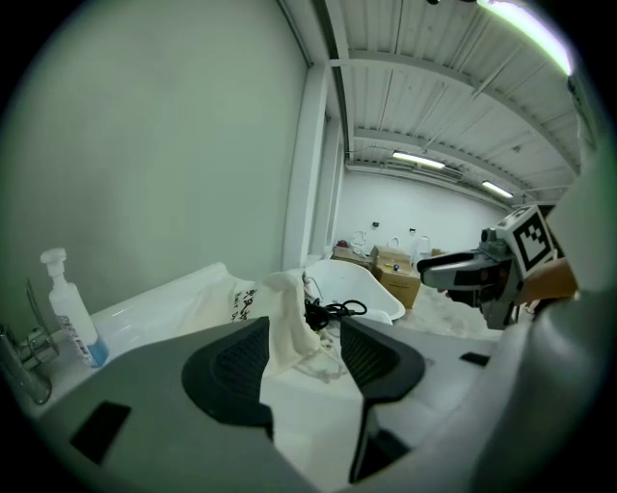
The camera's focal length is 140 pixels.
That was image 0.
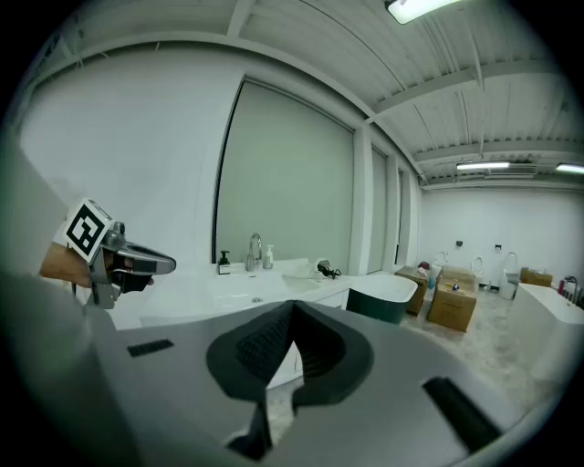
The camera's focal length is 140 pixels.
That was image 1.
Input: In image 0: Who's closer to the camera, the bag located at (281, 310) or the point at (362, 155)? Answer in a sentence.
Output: Pretty sure it's the bag located at (281, 310).
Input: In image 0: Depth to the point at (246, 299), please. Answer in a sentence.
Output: Its depth is about 28.0 cm.
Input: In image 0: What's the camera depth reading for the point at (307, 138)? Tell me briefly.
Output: 105.5 cm, roughly.
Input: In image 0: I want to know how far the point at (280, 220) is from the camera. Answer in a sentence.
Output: It's 109.8 cm away.
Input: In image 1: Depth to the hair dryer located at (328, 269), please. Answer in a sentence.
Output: It's about 91.8 cm away.
